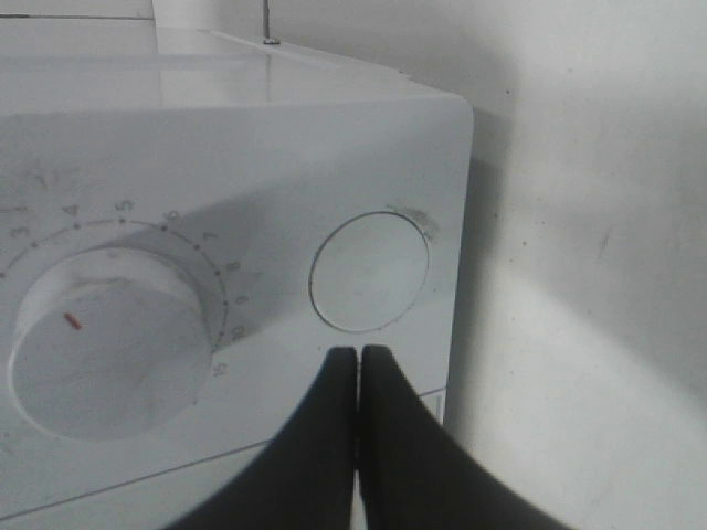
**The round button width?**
Somewhere near 3.6 cm.

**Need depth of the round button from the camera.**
Its depth is about 14.8 cm.

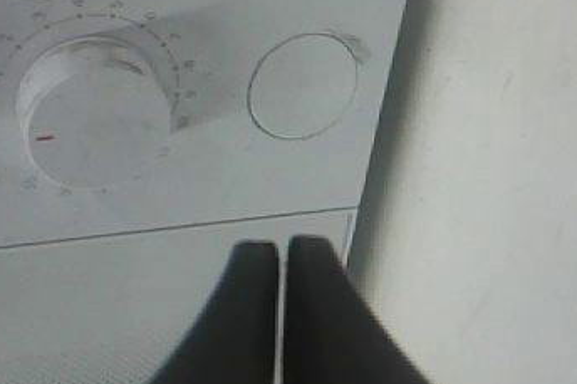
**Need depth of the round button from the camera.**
Its depth is about 24.8 cm.

